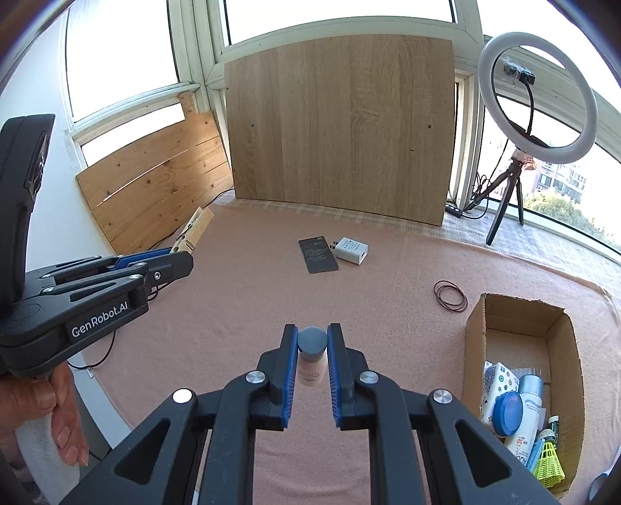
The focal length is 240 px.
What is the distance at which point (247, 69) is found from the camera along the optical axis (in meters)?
0.430

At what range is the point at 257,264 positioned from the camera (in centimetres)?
42.8

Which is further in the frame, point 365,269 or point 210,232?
point 210,232

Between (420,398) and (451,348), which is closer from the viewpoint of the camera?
(420,398)

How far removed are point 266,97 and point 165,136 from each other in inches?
11.05

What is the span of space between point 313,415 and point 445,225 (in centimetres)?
45.0

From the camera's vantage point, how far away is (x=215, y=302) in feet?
1.219

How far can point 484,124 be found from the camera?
1.184 ft

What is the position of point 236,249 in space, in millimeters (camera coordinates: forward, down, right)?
(472, -41, -154)

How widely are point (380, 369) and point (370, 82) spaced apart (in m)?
0.503

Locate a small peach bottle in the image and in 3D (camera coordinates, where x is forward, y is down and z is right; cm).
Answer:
(310, 370), at (12.0, 5.4, 0.0)

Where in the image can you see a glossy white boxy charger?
(351,250)

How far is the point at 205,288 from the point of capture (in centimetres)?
39.8

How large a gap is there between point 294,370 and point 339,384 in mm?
21

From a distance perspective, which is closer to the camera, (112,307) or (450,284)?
(112,307)

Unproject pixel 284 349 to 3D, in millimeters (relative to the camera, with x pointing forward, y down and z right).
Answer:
(90, 31, -11)

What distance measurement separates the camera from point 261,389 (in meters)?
0.069

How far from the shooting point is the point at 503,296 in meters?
0.231

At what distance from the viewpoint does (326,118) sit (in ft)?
1.444
